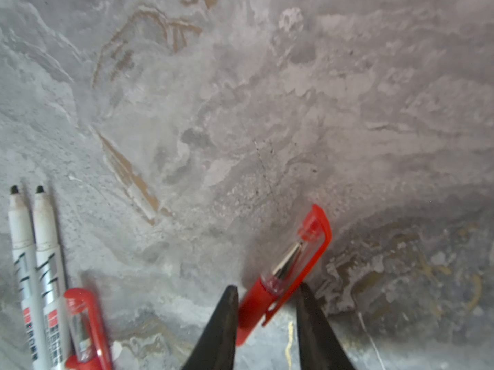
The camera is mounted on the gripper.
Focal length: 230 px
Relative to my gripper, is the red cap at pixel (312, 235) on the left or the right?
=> Looks like right.
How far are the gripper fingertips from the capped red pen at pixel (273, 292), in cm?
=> My estimate: 0.4 cm.
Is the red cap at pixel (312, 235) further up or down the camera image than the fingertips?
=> In the camera image, the red cap at pixel (312, 235) appears further up.
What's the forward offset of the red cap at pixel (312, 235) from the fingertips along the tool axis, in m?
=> Approximately 0.008 m.
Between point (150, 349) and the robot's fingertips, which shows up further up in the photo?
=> The robot's fingertips are further up in the photo.
